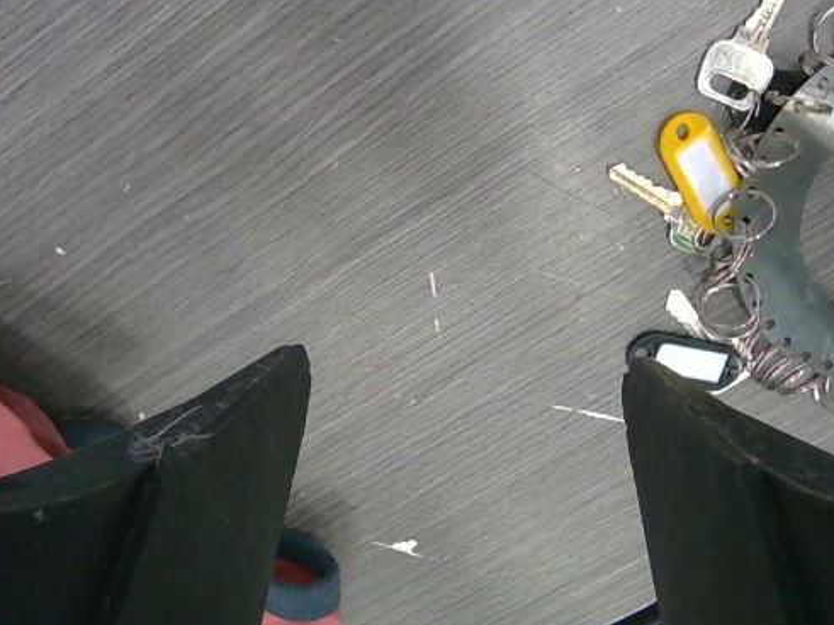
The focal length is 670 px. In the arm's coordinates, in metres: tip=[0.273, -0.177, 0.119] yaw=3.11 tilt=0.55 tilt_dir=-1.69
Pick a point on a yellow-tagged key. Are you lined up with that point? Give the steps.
Yellow-tagged key: at (702, 172)
Where the gripper would land: (450, 238)
Offset right in the picture ≈ 0.093 m
Offset up in the picture ≈ 0.026 m
Picture right, in the arm's axes = (cos(yaw), sin(yaw)) = (cos(3.11), sin(3.11)) = (-1.000, 0.032)
Picture up, in the arm's axes = (-sin(yaw), cos(yaw)) = (-0.032, -1.000)
Move = offset right × picture right + offset up × picture up = 0.093 × (-1.000, 0.032) + 0.026 × (-0.032, -1.000) = (-0.094, -0.023) m
Target = tip + move = (0.273, -0.177) + (-0.094, -0.023) = (0.179, -0.200) m
Distance to move = √((-0.094)² + (-0.023)²) = 0.097 m
Lined up (within 0.02 m)? 0.097 ≥ 0.02, so no
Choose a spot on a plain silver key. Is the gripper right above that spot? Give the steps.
Plain silver key: at (739, 61)
Where the gripper would land: (450, 238)
Offset right in the picture ≈ 0.102 m
Offset up in the picture ≈ 0.065 m
Picture right, in the arm's axes = (cos(yaw), sin(yaw)) = (cos(3.11), sin(3.11)) = (-1.000, 0.032)
Picture up, in the arm's axes = (-sin(yaw), cos(yaw)) = (-0.032, -1.000)
Move = offset right × picture right + offset up × picture up = 0.102 × (-1.000, 0.032) + 0.065 × (-0.032, -1.000) = (-0.104, -0.062) m
Target = tip + move = (0.273, -0.177) + (-0.104, -0.062) = (0.169, -0.239) m
Distance to move = √((-0.104)² + (-0.062)²) = 0.121 m
Lined up (within 0.02 m)? 0.121 ≥ 0.02, so no
